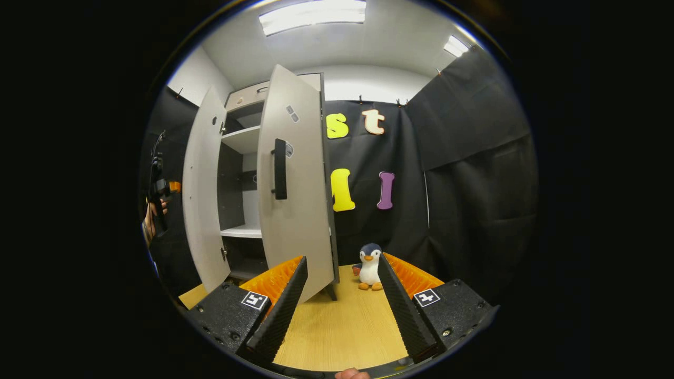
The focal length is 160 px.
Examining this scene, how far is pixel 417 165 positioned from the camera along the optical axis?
1036mm

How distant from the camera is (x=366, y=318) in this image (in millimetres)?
357

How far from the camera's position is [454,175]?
29.70 inches

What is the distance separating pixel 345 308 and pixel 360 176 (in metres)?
0.85

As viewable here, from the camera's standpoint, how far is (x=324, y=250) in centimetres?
44.9

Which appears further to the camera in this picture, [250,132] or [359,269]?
[359,269]

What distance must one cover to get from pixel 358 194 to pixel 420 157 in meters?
0.59

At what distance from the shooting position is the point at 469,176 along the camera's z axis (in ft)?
2.06

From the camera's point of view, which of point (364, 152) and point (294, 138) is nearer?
point (294, 138)

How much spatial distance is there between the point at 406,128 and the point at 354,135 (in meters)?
0.44

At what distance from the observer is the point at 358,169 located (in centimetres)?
100.5

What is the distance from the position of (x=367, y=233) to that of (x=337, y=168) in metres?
0.52

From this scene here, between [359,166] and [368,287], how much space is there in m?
0.80

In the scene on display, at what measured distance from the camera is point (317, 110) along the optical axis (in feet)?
1.56

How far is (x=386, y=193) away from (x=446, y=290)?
1.01m

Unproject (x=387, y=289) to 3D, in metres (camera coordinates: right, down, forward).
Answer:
(0.041, 0.081, 0.105)

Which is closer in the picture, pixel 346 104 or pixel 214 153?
pixel 214 153

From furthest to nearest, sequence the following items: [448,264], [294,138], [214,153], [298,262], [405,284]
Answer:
[448,264] > [214,153] > [294,138] > [298,262] > [405,284]

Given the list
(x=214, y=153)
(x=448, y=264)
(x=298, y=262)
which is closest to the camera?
(x=298, y=262)

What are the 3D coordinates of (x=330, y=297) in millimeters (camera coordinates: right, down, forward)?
(-27, 426, 514)

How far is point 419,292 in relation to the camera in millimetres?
69

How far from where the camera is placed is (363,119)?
3.262ft

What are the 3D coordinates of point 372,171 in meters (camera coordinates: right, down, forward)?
(0.231, -0.229, 1.016)
